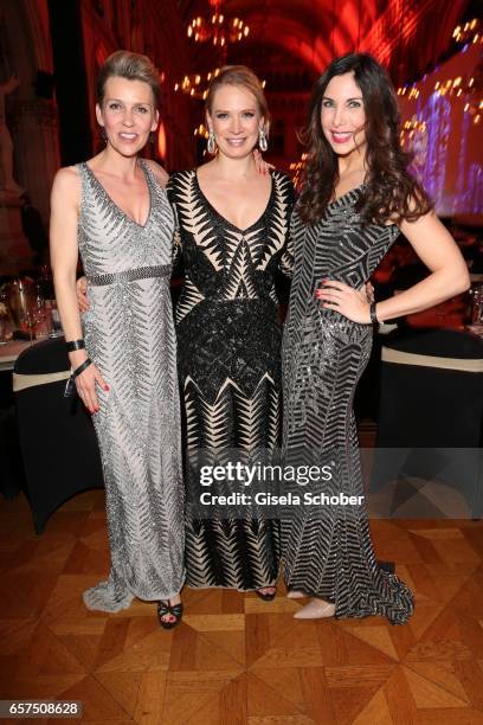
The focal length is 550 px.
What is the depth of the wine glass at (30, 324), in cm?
313.3
